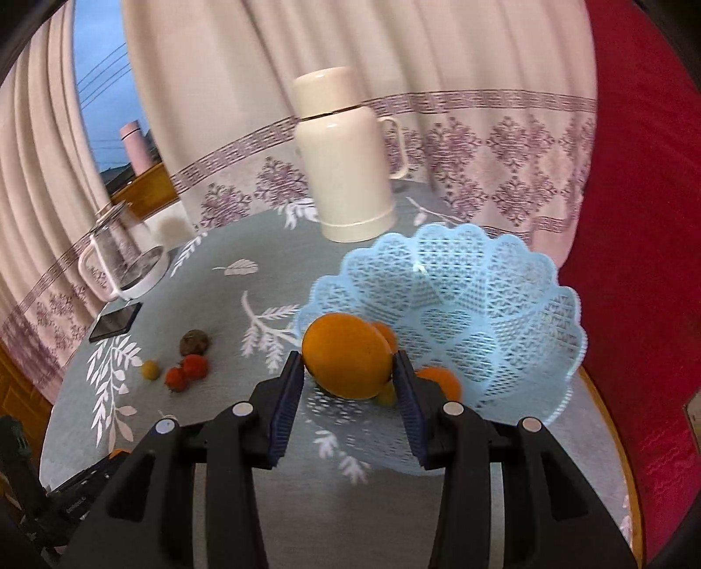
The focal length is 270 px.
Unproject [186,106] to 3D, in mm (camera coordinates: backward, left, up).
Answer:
(-413, 355, 403)

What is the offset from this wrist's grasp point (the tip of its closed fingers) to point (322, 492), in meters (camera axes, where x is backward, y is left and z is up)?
(-0.018, 0.018, -0.105)

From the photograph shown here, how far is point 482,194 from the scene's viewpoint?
0.650 meters

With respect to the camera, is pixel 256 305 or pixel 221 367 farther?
pixel 256 305

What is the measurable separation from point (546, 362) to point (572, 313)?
1.52 inches

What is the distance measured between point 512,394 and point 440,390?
11.1cm

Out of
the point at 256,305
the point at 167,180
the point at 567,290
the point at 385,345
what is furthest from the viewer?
the point at 167,180

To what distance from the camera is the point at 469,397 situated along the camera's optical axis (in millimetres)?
173

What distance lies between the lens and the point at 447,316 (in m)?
0.235

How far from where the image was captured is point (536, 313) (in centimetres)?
17.7

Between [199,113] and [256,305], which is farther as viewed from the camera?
[199,113]

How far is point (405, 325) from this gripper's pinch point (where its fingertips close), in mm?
126

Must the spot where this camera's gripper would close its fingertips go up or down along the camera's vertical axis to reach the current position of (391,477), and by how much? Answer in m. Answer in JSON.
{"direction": "down", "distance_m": 0.090}

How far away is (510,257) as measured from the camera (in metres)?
0.206

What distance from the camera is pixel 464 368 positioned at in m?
0.192

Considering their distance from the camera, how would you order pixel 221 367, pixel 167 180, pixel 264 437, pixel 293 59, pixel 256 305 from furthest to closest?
pixel 167 180 → pixel 293 59 → pixel 256 305 → pixel 221 367 → pixel 264 437

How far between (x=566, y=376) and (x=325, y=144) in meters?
0.338

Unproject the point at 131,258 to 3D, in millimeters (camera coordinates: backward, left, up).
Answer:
(-435, 459, 65)

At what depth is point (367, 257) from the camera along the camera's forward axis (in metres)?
0.259

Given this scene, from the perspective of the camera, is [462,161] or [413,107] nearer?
[413,107]

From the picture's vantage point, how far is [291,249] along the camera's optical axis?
16.03 inches

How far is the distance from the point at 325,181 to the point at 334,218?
0.055 m

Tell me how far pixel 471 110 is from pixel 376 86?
24.6 centimetres

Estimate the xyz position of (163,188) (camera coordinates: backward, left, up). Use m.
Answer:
(-0.561, 0.493, 0.266)

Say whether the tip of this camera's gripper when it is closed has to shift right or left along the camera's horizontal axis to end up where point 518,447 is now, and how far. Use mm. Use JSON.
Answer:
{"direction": "right", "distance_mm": 50}

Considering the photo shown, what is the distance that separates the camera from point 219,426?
0.065m

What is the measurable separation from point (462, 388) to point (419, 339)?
0.199 ft
